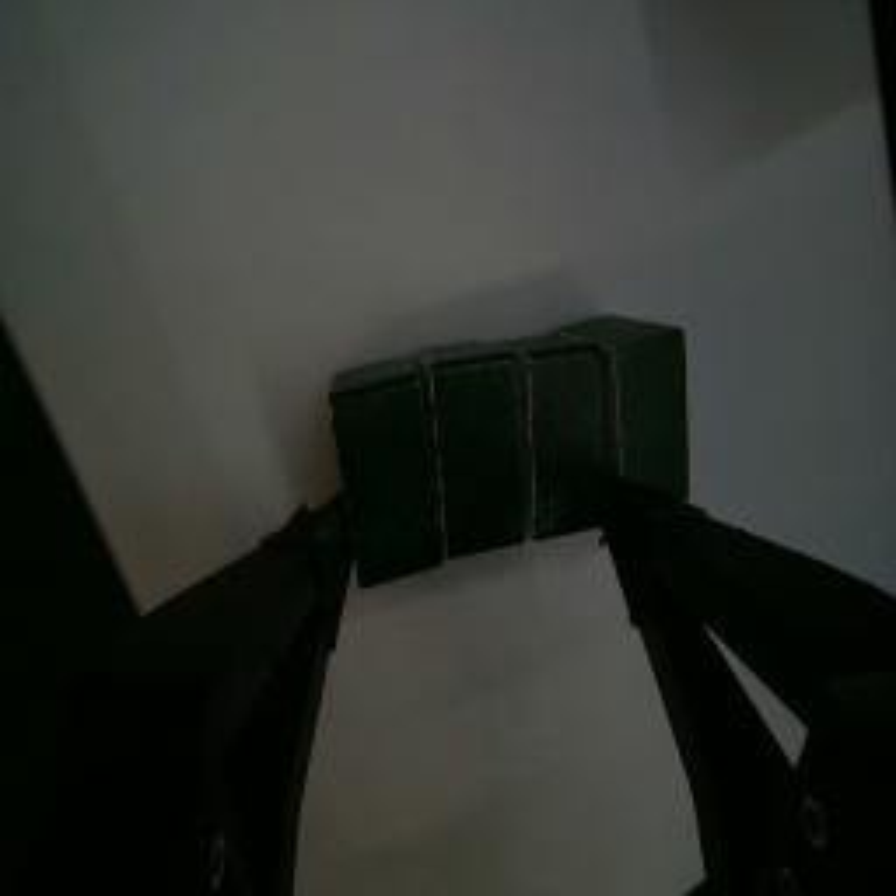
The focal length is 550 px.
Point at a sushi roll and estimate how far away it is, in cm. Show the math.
Location: (519, 449)
Edges: (439, 453), (523, 453)
Size in the image = 523 - 439 = 84 px
Physical size: about 2.2 cm
Distance = focal length * physical size / size in the image = 550 * 2.2 / 84 = 14.4 cm
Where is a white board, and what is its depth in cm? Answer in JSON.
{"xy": [316, 211], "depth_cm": 16.5}
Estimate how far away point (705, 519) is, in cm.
11.3
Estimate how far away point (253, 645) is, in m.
0.085
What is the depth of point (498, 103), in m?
0.175
